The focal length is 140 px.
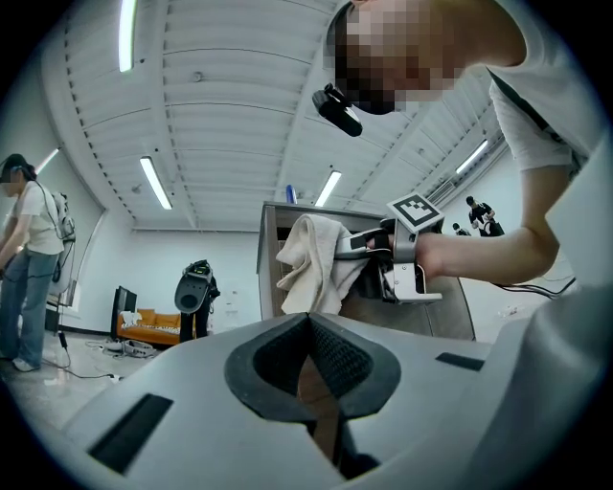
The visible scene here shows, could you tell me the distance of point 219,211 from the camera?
10.125ft

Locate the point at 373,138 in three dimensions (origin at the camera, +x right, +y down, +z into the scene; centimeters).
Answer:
(121.5, -190.0, 214.5)

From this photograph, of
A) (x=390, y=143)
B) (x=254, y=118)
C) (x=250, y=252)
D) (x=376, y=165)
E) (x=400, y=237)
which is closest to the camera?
(x=400, y=237)

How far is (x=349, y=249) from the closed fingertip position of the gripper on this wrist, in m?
0.125

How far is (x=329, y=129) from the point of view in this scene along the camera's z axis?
196.3 centimetres

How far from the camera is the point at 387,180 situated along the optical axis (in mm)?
3069

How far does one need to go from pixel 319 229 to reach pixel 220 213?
3.674 metres

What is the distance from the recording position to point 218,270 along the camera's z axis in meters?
2.982

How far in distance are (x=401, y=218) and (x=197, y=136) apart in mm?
2776

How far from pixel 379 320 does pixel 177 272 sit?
12.809 ft

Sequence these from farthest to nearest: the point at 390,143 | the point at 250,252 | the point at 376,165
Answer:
the point at 250,252 → the point at 376,165 → the point at 390,143

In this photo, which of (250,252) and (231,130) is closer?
(231,130)

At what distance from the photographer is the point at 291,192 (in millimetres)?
491

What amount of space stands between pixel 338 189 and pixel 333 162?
2.552 ft

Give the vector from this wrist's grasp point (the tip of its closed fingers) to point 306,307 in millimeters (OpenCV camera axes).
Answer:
(-8, 28, 63)

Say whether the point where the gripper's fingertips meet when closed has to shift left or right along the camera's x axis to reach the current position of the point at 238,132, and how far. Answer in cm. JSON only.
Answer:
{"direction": "left", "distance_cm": 101.5}

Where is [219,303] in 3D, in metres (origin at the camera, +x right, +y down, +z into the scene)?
(-1.793, 1.274, 2.628)

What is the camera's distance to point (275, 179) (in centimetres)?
268.2

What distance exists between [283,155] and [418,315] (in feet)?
8.350

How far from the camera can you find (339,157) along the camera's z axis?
2.458m

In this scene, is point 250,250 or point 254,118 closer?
point 254,118

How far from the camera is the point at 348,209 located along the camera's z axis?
375.3 centimetres

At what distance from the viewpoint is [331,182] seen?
2.534 m

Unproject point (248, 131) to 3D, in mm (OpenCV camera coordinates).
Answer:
(-862, -1679, 1776)

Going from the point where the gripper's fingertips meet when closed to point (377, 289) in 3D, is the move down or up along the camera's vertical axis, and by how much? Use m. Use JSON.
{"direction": "down", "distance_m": 0.024}

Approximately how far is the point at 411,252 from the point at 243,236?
388.3 centimetres
